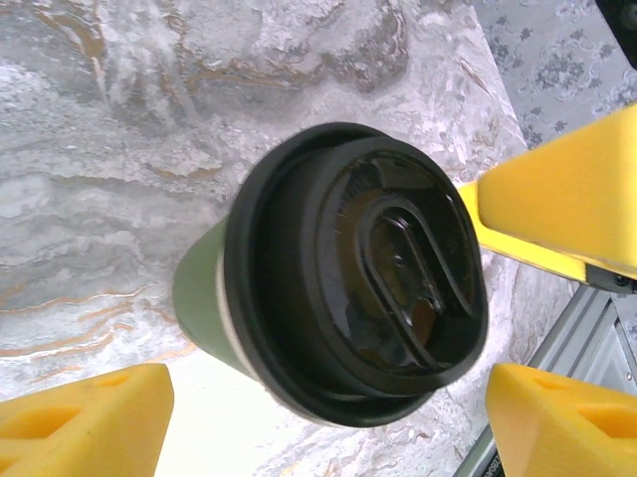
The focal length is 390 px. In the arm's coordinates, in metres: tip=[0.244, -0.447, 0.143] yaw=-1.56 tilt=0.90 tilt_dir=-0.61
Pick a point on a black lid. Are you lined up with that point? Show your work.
Black lid: pixel (356, 295)
Going straight down, the gripper lands at: (313, 383)
Offset right in the picture ≈ 0.007 m
Offset up in the picture ≈ 0.021 m
Picture right, in the arm's axes = (cos(yaw), sin(yaw)) = (cos(-1.56), sin(-1.56)) = (0.011, -1.000)
Picture up, in the arm's axes = (-sin(yaw), cos(yaw)) = (1.000, 0.011)
Move = offset right × picture right + offset up × picture up = 0.007 × (0.011, -1.000) + 0.021 × (1.000, 0.011) = (0.021, -0.007) m
Target = tip + move = (0.244, -0.447) + (0.021, -0.007) = (0.265, -0.454) m
Distance to move = √(0.021² + (-0.007)²) = 0.022 m
Lined up (within 0.02 m)? 0.022 ≥ 0.02, so no
